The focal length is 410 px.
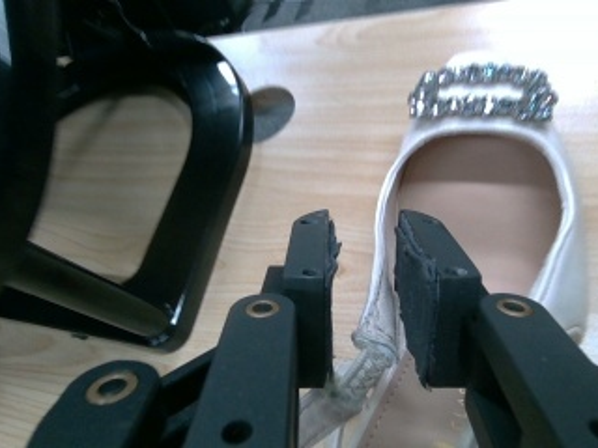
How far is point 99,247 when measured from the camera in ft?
0.870

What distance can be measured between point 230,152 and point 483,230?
0.151 metres

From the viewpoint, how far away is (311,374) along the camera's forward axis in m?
0.077

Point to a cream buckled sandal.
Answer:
(486, 187)

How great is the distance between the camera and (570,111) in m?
0.186

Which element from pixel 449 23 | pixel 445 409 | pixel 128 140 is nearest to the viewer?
pixel 445 409

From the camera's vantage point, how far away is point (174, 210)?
24.1cm

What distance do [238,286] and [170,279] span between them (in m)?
0.036

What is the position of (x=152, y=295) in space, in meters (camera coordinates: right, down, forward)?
(-0.075, 0.037, 0.215)

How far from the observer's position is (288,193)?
22.9 centimetres

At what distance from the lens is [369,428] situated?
157 mm

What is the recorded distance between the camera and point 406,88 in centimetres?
23.2

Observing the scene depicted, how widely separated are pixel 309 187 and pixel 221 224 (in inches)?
2.09

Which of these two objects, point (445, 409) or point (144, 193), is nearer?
point (445, 409)

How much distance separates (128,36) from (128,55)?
0.017 metres

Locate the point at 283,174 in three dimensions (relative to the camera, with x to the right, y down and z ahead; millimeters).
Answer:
(-9, -29, 237)

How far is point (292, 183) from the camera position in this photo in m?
0.230

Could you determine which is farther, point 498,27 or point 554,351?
point 498,27
